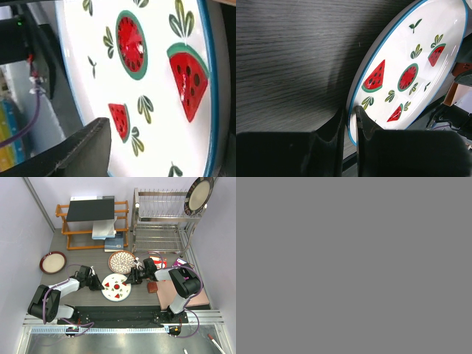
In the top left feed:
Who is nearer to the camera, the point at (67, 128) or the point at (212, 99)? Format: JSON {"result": "point at (212, 99)"}
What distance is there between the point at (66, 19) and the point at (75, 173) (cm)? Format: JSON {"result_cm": 21.5}
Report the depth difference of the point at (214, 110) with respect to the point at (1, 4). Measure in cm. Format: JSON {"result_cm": -14.8}
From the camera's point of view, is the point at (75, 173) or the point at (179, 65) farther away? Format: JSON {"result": "point at (179, 65)"}
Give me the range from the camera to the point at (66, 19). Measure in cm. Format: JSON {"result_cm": 29.7}
